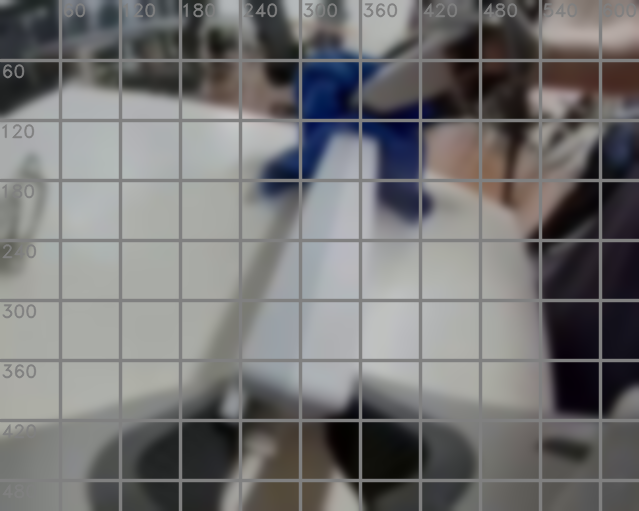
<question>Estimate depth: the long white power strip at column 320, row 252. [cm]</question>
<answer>10.8 cm</answer>
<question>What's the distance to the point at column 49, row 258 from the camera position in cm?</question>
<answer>11.1 cm</answer>
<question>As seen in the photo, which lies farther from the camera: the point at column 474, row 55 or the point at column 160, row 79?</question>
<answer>The point at column 160, row 79</answer>
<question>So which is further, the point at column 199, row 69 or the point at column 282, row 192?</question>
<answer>The point at column 199, row 69</answer>
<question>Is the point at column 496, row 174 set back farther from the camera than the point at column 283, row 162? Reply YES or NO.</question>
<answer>YES</answer>
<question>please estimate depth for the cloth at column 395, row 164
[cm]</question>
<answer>18.8 cm</answer>
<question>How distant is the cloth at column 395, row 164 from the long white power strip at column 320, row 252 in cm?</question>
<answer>12.0 cm</answer>
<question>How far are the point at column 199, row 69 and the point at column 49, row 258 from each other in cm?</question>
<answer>192.3 cm</answer>
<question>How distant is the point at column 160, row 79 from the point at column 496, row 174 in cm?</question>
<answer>332.4 cm</answer>
